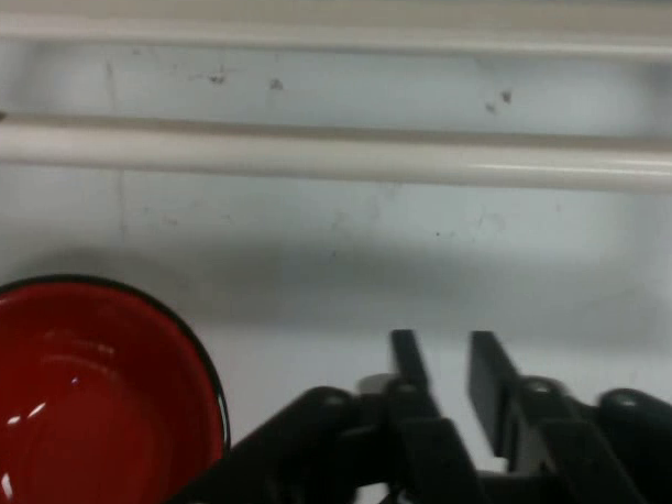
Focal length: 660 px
Is the spot at (230, 270) more than 80 cm from where the picture was taken? Yes or no?
no

Is the red bowl at pixel (81, 402) more than 71 cm from where the picture was taken? Yes or no?
no

Is the spot at (412, 256) more than 20 cm from where the picture was taken? Yes or no?
yes

Is the spot at (70, 380) more than 60 cm from where the picture was taken? Yes or no?
no

